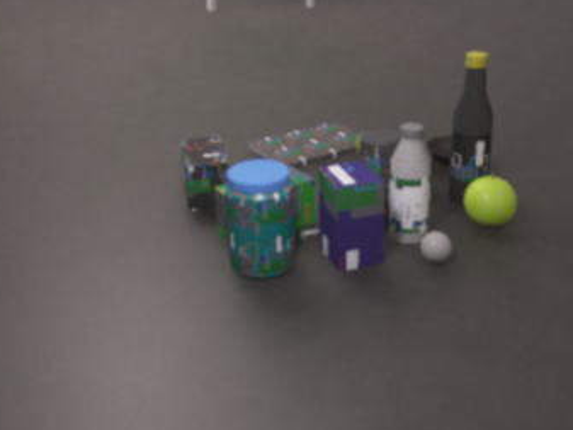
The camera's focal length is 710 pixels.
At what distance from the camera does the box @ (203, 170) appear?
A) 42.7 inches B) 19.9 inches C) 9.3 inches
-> A
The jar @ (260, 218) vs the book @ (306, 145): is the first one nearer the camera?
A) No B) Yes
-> B
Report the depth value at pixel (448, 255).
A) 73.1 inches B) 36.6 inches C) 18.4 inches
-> B
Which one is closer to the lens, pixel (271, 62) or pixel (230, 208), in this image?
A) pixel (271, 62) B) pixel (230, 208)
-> B
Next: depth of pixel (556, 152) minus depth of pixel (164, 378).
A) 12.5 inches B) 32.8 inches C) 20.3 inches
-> C
